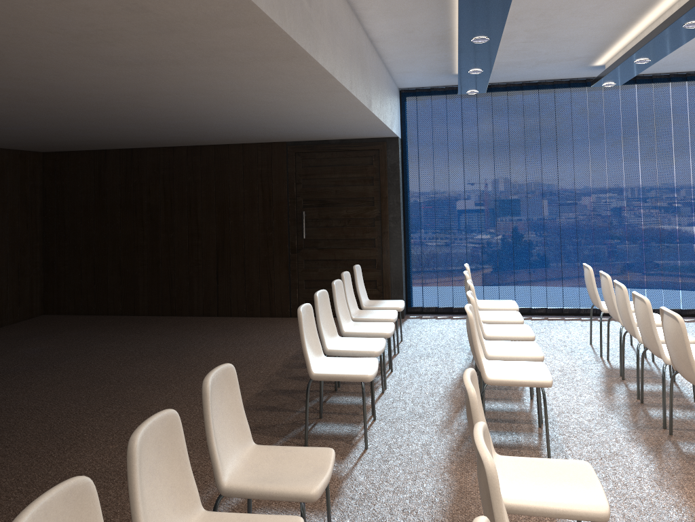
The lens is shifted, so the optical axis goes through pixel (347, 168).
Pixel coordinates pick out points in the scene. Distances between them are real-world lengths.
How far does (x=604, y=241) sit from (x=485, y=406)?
3975 millimetres

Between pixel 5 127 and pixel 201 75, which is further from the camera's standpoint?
pixel 5 127

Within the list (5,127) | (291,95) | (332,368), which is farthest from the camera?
(5,127)

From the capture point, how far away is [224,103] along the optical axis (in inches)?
192

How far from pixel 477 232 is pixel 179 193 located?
4.28 m

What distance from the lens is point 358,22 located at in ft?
16.2

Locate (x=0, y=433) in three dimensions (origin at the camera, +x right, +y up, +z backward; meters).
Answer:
(-2.56, -1.95, -4.38)

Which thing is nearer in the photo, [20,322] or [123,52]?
[123,52]

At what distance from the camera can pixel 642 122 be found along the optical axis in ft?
25.5

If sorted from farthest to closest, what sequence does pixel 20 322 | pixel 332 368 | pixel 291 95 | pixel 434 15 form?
pixel 20 322 > pixel 434 15 > pixel 291 95 > pixel 332 368

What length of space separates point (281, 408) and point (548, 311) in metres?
4.46

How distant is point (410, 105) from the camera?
8.34m

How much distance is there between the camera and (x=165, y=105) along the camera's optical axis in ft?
15.9

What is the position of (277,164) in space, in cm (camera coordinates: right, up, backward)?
(-98, 6, -840)

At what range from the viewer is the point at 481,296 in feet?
26.5

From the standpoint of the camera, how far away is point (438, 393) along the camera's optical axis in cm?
500

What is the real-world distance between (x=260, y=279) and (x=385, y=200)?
208 cm

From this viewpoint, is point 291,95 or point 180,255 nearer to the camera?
point 291,95

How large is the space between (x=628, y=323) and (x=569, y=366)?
3.33ft

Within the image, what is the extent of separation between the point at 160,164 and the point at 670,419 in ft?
23.1

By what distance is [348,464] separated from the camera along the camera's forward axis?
3.74m

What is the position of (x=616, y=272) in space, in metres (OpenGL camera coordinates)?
(3.51, -1.34, -7.75)

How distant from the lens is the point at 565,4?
4.73 metres
